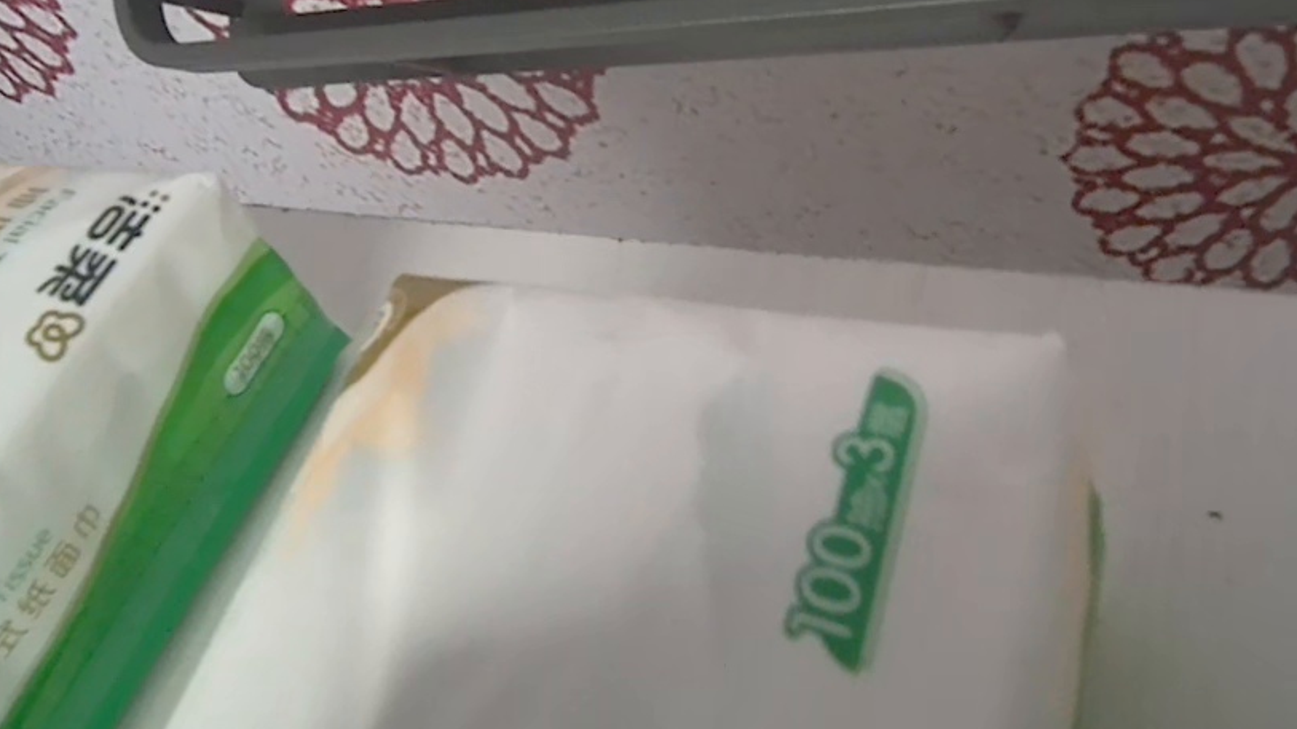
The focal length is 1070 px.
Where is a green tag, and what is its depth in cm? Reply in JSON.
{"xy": [836, 597], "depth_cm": 9.9}
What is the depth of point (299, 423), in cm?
20.5
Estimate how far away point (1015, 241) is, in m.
0.461
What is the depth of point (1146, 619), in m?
0.136
